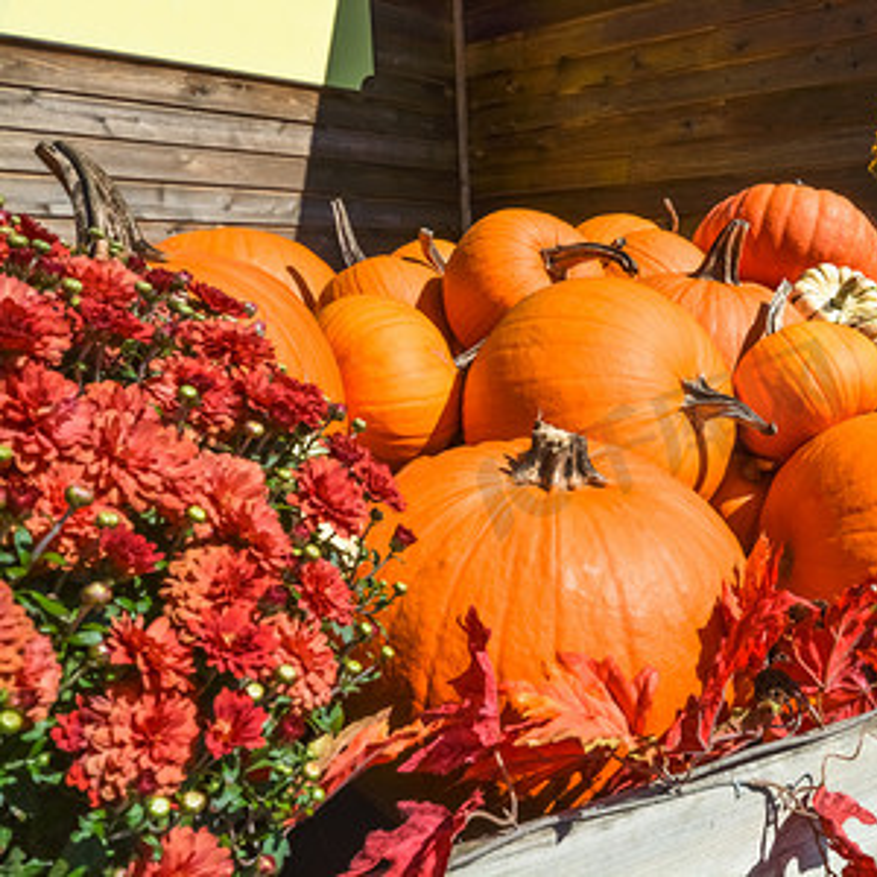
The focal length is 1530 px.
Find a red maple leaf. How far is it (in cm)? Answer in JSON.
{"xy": [463, 714], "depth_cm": 107.6}
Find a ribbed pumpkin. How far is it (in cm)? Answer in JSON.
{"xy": [551, 568], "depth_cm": 122.5}
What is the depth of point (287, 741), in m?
0.938
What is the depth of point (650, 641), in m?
1.225
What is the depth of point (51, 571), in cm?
88.8
